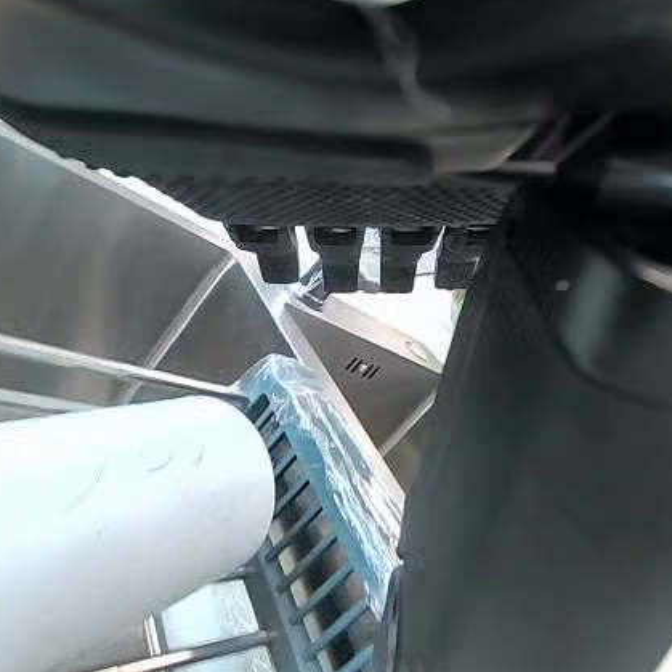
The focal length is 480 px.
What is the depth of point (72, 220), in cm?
33.8
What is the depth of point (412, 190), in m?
0.066
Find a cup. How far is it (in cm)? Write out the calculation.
Pixel: (42, 531)
Opposite edges: (34, 419), (67, 664)
Span in the image = √((67 − 34)² + (664 − 419)²) = 247 px
Physical span ≈ 6.7 cm
Distance = focal length × physical span ÷ span in the image = 480 × 6.7 ÷ 247 = 13.0 cm
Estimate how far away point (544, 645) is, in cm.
6.0
